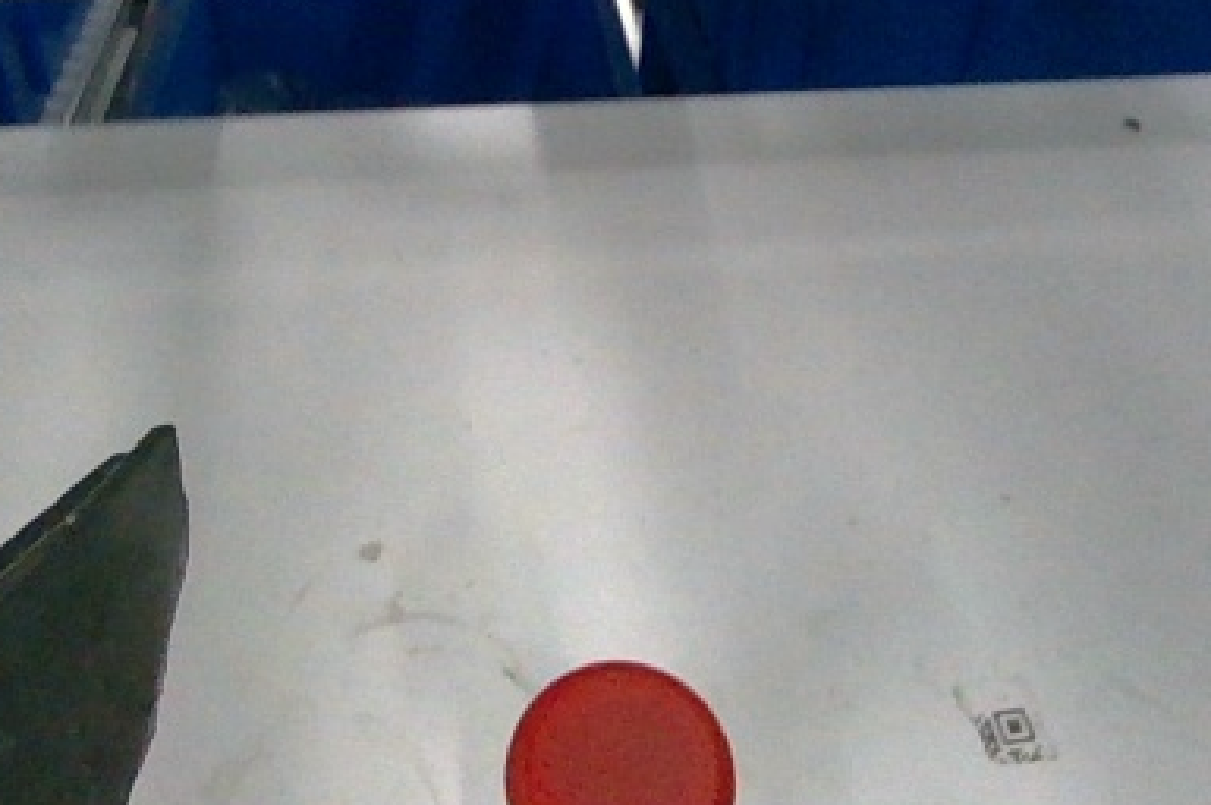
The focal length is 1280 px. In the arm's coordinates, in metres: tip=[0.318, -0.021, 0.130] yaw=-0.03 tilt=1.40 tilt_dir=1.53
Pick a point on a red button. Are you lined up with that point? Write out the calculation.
Red button: at (621, 784)
Where the gripper would land if lowered straight down: below the picture
Offset right in the picture ~ 0.000 m
Offset up in the picture ~ 0.034 m
Picture right, in the arm's axes = (cos(yaw), sin(yaw)) = (cos(-0.03), sin(-0.03)) = (1.000, -0.030)
Picture up, in the arm's axes = (-sin(yaw), cos(yaw)) = (0.030, 1.000)
Move = offset right * picture right + offset up * picture up = 0.000 * (1.000, -0.030) + 0.034 * (0.030, 1.000) = (0.001, 0.034) m
Target = tip + move = (0.318, -0.021) + (0.001, 0.034) = (0.319, 0.013) m
Distance to move = sqrt(0.001**2 + 0.034**2) = 0.034 m
Lined up (within 0.02 m)? 0.034 >= 0.02, so no
